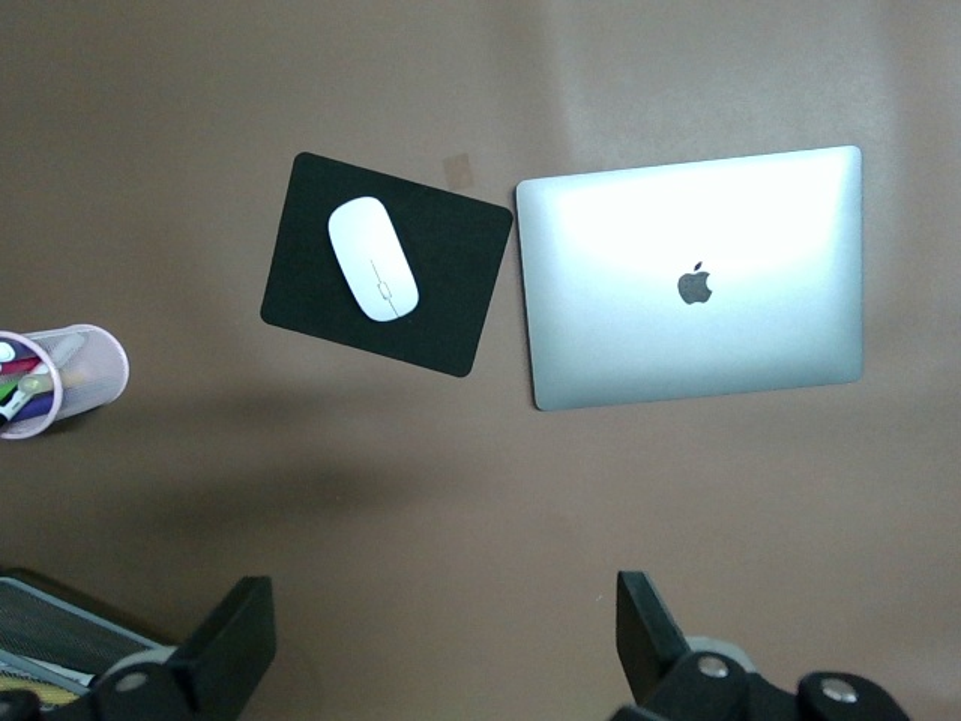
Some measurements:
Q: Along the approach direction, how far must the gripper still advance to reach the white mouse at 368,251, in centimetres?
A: 36.4 centimetres
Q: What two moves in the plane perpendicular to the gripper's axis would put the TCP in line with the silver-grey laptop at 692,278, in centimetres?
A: 19.7 centimetres right / 11.0 centimetres up
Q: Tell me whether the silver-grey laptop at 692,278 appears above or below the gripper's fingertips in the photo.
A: Above
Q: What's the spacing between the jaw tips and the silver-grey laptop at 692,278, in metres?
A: 0.433 metres
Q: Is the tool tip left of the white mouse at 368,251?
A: Nope
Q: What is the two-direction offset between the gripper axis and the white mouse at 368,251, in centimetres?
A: 9.3 centimetres left / 13.3 centimetres up
